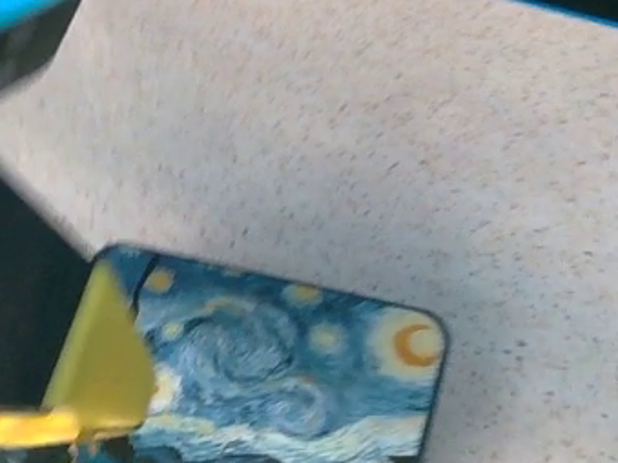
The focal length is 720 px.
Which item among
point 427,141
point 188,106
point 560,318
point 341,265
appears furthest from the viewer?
point 188,106

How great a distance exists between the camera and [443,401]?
36.6 centimetres

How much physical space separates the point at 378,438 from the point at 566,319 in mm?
156

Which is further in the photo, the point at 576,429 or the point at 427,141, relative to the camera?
the point at 427,141

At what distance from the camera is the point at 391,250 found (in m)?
0.424

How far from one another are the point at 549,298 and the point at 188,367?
0.204 metres

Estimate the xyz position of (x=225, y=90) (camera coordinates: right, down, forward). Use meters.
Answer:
(-0.061, -0.102, 0.519)

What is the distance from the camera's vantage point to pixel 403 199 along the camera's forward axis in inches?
17.52

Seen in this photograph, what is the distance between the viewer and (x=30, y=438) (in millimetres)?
158

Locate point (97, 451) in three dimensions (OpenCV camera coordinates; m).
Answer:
(-0.087, 0.091, 0.284)

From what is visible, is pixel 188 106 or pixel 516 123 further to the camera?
pixel 188 106

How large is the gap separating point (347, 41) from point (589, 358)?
11.17 inches

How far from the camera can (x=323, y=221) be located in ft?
1.445

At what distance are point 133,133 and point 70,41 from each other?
0.132 meters

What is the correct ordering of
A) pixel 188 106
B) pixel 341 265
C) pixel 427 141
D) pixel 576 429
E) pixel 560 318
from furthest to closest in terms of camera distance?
pixel 188 106 > pixel 427 141 > pixel 341 265 > pixel 560 318 > pixel 576 429

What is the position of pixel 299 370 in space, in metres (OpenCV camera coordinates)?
(-0.004, 0.059, 0.300)

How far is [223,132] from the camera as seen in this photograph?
493 mm

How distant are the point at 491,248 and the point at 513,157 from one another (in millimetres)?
70

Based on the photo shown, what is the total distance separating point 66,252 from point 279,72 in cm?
39.4

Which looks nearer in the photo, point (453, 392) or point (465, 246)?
point (453, 392)

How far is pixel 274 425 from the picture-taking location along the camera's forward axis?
0.286m

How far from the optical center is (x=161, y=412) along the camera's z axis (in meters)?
0.293

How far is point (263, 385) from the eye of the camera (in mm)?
297
